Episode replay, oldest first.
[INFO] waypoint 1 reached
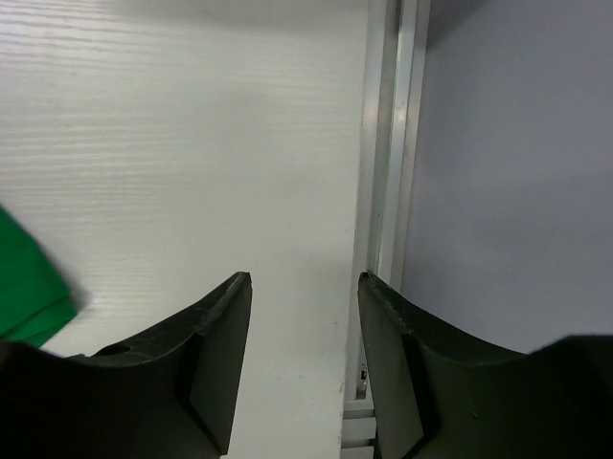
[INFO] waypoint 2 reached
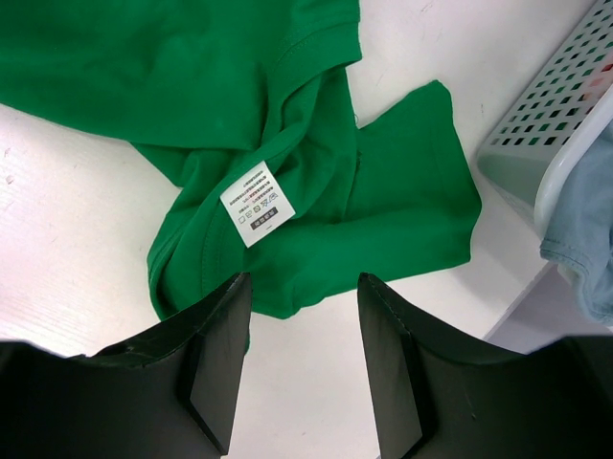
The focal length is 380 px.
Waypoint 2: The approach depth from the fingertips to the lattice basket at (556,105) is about 13.5 cm.
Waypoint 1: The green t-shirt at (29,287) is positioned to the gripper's left.
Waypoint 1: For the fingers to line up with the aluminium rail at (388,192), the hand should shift 5.7 cm right.
